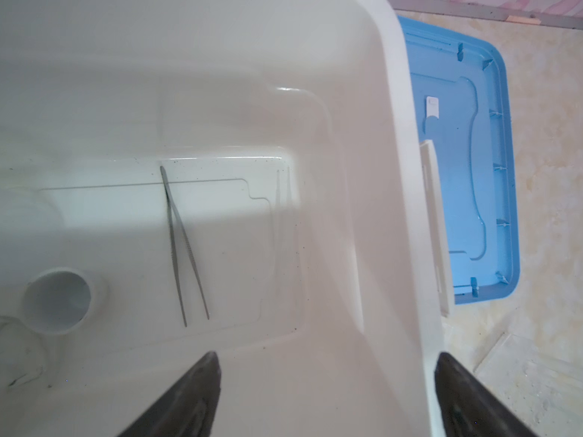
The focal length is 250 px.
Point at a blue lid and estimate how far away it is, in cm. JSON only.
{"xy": [458, 70], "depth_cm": 35.1}
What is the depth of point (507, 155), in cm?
35.7
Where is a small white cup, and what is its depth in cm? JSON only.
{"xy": [64, 294], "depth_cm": 20.0}
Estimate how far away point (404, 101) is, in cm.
12.0
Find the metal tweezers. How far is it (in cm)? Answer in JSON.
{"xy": [169, 194], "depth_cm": 23.6}
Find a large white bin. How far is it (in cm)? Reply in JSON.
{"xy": [278, 196], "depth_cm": 26.8}
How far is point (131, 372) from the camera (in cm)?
22.2
